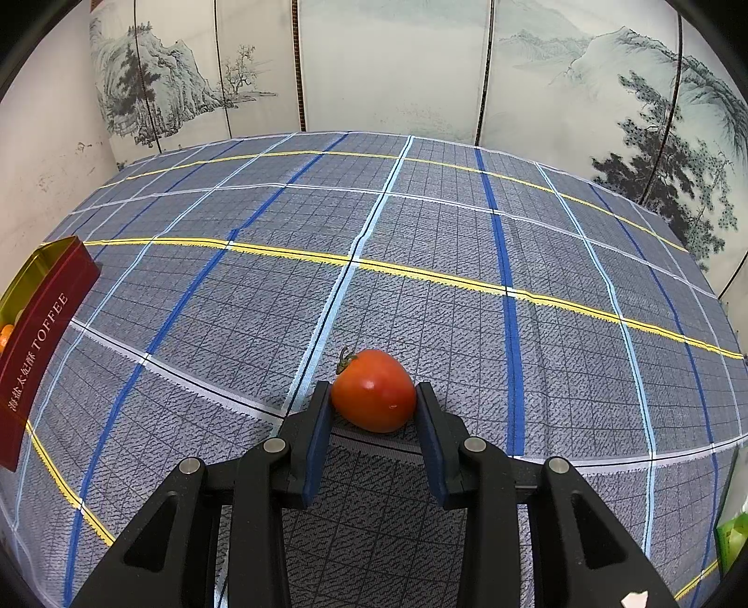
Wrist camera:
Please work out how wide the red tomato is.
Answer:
approx. 3.2 centimetres
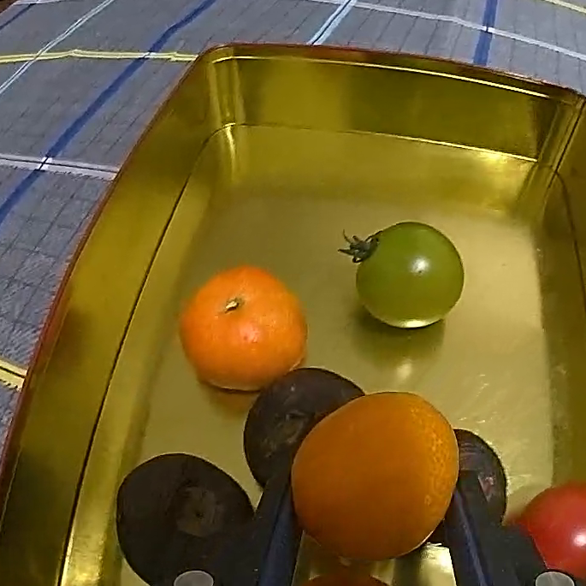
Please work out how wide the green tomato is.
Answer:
approx. 3.7 centimetres
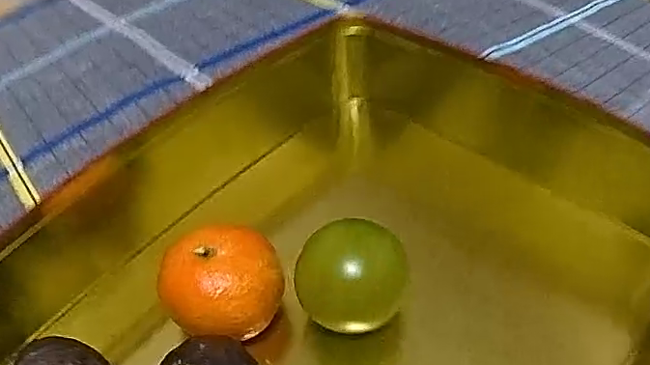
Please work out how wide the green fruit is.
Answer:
approx. 3.6 centimetres
